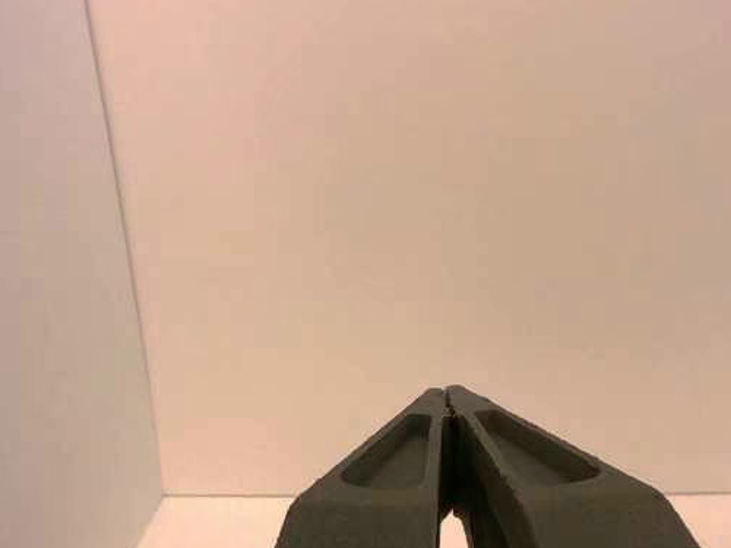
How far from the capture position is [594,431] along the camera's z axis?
2.132 ft

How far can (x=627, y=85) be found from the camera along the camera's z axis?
20.99 inches

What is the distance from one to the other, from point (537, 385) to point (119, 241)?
0.430 meters

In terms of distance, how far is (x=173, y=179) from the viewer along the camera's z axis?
0.589 metres

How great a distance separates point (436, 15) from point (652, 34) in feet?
0.592

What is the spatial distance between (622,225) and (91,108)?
1.571 feet

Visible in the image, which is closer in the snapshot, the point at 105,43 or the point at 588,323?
the point at 105,43

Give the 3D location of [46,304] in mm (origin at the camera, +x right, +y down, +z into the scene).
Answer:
(-240, 24, 490)

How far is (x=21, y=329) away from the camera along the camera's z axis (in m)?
0.462

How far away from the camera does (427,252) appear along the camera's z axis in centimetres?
59.5

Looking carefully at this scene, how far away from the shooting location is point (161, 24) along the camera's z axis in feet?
1.798

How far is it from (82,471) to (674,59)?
23.95 inches

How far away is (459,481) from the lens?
118 mm

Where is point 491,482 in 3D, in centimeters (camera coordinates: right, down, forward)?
(1.9, 3.1, 9.2)

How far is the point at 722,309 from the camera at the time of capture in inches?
23.42

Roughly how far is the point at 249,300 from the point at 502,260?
0.246 meters

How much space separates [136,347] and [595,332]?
45.3 centimetres

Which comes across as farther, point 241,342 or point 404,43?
point 241,342

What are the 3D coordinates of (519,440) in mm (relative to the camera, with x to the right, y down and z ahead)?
(25, 28, 102)

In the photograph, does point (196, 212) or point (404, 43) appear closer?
point (404, 43)

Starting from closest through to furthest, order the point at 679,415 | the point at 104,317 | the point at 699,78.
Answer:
1. the point at 699,78
2. the point at 104,317
3. the point at 679,415

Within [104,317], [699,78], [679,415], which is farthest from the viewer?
[679,415]

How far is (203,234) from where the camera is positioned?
1.984 ft
